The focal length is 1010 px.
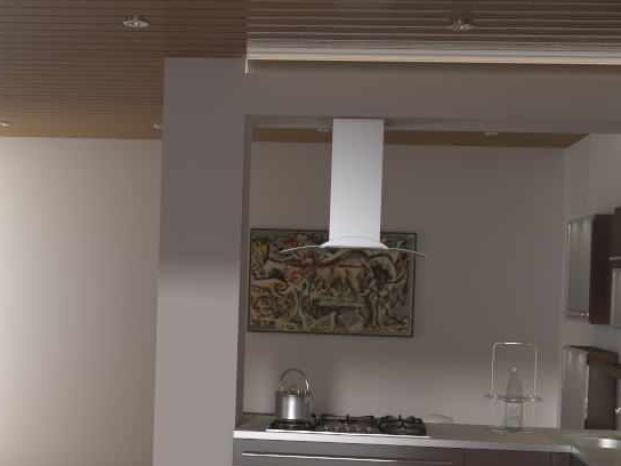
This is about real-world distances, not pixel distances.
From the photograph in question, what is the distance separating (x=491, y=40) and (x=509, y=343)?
1.58 m

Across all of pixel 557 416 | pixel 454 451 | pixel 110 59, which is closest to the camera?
pixel 454 451

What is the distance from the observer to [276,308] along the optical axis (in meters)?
7.82

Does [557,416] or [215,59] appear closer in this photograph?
[215,59]

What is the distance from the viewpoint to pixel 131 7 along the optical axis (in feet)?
13.4

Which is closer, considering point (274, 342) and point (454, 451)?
point (454, 451)

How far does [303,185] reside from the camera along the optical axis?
7.87 metres

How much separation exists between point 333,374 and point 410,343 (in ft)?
2.08

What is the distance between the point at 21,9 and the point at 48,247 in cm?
400

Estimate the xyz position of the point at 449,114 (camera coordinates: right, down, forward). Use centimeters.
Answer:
(66, -56, 491)

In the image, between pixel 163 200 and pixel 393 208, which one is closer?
pixel 163 200

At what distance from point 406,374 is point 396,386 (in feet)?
0.41

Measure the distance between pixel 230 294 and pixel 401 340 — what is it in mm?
3127

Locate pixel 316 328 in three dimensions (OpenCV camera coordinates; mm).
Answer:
(48, 737, 7797)

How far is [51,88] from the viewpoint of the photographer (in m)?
5.86

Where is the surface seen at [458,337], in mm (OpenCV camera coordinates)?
(1130, 802, 7776)

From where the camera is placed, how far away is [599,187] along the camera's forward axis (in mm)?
6131

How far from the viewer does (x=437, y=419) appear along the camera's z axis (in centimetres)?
611

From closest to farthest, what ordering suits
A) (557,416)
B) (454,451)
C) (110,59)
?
(454,451) → (110,59) → (557,416)

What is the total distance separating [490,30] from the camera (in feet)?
14.2

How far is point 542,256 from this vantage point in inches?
307

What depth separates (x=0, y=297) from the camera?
25.9ft

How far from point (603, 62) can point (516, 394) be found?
65.2 inches
